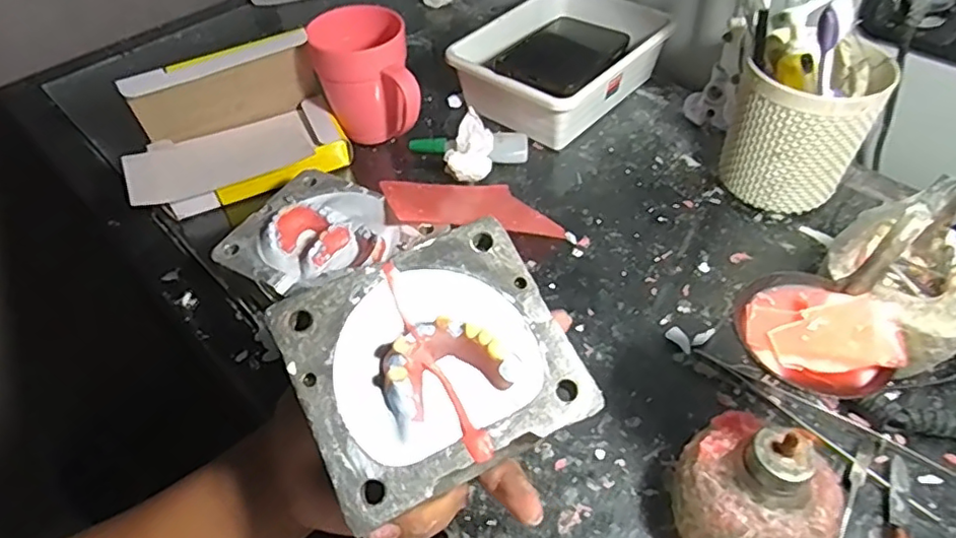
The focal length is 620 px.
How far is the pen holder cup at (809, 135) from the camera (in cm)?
47.4
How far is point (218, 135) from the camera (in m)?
0.463
